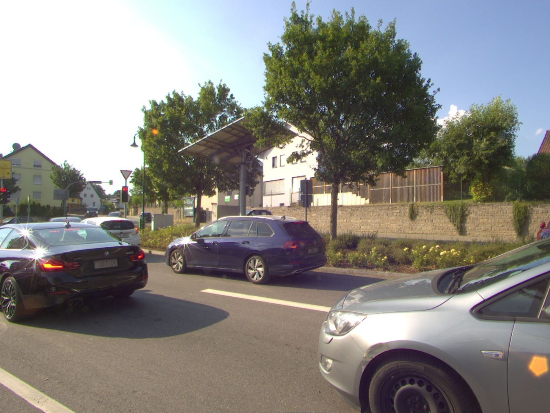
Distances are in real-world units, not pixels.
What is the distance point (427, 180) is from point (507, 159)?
5092 millimetres

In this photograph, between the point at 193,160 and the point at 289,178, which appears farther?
the point at 289,178

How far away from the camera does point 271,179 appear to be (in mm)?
43511

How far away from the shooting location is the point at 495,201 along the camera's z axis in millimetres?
20616

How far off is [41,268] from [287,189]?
36.5 metres

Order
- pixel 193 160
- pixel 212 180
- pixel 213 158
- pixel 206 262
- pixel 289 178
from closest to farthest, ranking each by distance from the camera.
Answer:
pixel 206 262, pixel 213 158, pixel 212 180, pixel 193 160, pixel 289 178

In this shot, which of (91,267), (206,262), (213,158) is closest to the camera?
(91,267)

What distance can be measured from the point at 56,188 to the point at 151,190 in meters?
30.5

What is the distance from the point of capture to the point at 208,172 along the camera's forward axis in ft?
61.9

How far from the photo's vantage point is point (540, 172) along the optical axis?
60.0ft

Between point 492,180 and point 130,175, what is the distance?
25.0m

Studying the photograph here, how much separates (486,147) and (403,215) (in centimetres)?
698

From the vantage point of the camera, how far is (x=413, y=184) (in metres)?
25.4

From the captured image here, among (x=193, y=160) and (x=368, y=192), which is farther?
(x=368, y=192)

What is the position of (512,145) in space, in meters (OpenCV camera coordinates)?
(14.72, -3.63, 20.25)

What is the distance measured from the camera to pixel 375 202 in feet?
91.7

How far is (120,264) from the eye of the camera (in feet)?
17.9

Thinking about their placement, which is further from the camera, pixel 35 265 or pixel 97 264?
pixel 97 264

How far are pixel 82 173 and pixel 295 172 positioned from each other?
37924 millimetres

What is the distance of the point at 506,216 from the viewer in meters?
18.5

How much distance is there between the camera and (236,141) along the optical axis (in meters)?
14.9

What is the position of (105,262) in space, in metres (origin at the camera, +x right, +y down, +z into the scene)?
(-2.59, 0.83, 5.28)

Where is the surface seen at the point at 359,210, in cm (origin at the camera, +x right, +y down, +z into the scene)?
(676, 33, 2655)
